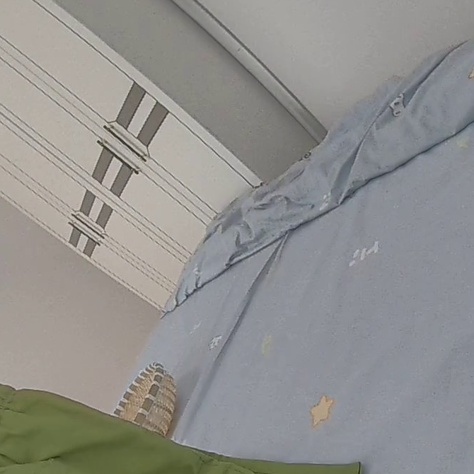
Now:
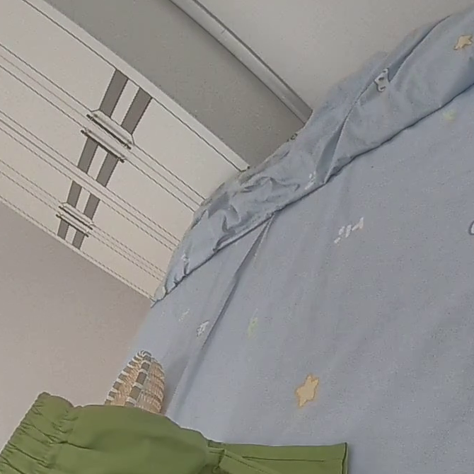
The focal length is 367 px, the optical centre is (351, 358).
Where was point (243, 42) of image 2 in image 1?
[259, 59]
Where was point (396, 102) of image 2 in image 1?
[411, 127]
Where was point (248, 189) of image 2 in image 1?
[262, 207]
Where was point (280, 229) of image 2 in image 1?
[294, 248]
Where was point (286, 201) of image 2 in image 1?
[300, 220]
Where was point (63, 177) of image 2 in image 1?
[77, 185]
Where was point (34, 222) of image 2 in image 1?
[46, 228]
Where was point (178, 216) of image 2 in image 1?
[190, 229]
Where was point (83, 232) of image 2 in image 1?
[94, 240]
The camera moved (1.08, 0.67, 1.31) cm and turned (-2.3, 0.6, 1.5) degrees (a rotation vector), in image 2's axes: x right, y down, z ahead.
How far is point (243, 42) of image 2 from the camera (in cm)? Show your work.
In image 1: (259, 59)
Lens distortion: too large to triangulate
Estimated depth ≈ 127.9 cm
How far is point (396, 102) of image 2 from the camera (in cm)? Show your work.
In image 1: (411, 127)
Lens distortion: too large to triangulate
Estimated depth ≈ 54.2 cm
